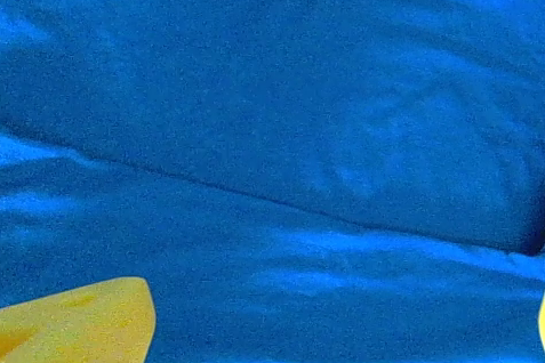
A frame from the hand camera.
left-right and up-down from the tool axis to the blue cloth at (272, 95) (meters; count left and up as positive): [0.05, -0.04]
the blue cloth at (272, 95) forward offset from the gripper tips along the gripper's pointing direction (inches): 8
